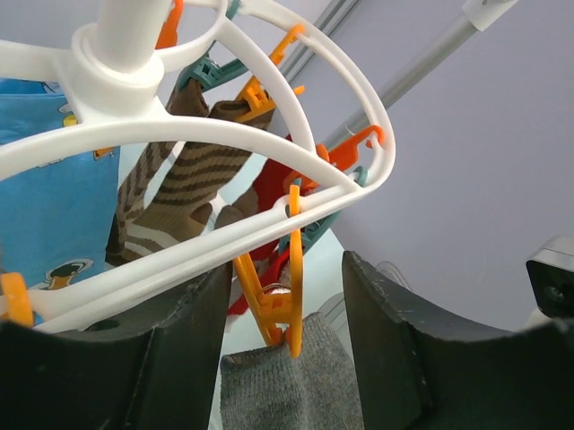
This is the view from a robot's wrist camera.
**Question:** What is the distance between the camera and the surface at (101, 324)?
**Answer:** 74 mm

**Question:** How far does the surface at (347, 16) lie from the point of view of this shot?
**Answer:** 616 mm

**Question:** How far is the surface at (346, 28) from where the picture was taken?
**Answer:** 625 mm

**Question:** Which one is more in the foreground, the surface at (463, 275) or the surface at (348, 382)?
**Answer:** the surface at (348, 382)

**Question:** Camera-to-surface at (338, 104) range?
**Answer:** 686 mm

